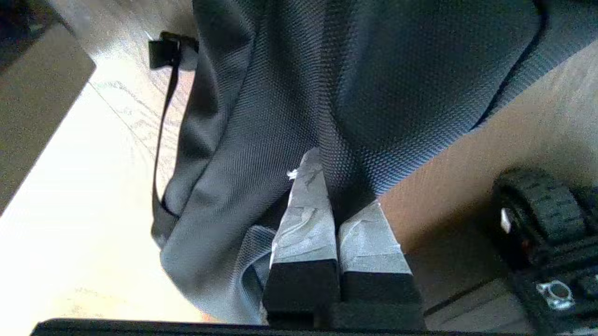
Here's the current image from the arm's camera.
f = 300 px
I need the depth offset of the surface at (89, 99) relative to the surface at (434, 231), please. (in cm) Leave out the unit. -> -29.1
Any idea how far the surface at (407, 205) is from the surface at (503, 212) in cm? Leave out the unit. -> 15.4
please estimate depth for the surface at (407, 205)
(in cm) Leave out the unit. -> 56.0
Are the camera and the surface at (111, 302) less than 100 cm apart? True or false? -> True.
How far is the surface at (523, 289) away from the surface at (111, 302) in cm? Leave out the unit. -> 74.0
